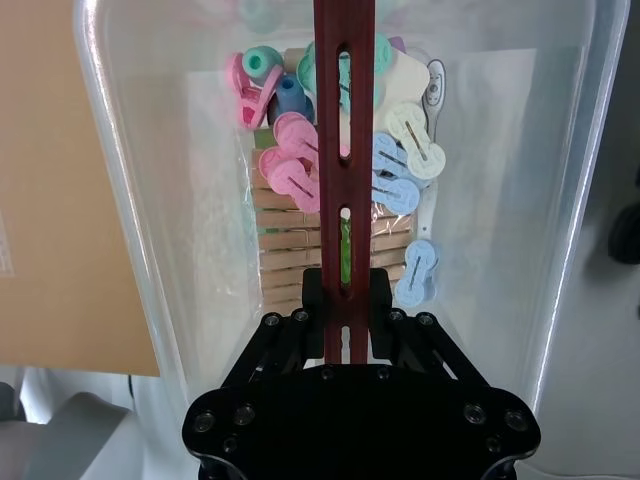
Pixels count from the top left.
### Estimate how far from the lens point (49, 162) is.
about 41.9 centimetres

### Now find how far point (97, 217) is from point (99, 336).
about 15.9 centimetres

### Can you tell how far point (100, 343) is from the camera?
about 49.6 centimetres

### Please tell me the depth of point (165, 432) as seen from the camera.
about 60.2 centimetres

### For this photo, is point (71, 27) or point (99, 336) closer to the camera?
point (71, 27)

### How far from the camera would you say point (97, 217) is?
about 43.9 centimetres

### Point (49, 162) and point (100, 343): distance?
about 22.9 centimetres

